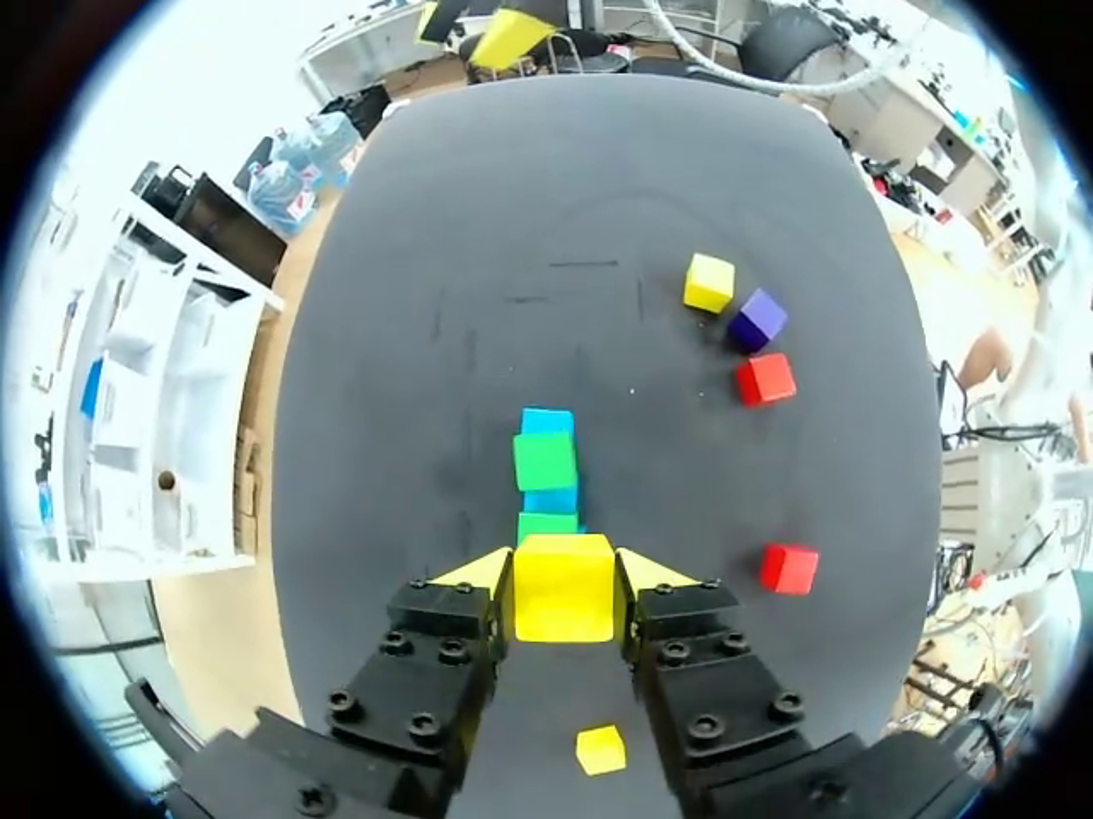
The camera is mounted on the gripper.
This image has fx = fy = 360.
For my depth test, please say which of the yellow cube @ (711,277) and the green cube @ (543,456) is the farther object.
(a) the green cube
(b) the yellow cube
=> (b) the yellow cube
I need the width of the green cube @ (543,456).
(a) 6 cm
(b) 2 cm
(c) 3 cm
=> (c) 3 cm
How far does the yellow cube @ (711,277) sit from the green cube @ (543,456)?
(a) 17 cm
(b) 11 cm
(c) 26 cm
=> (a) 17 cm
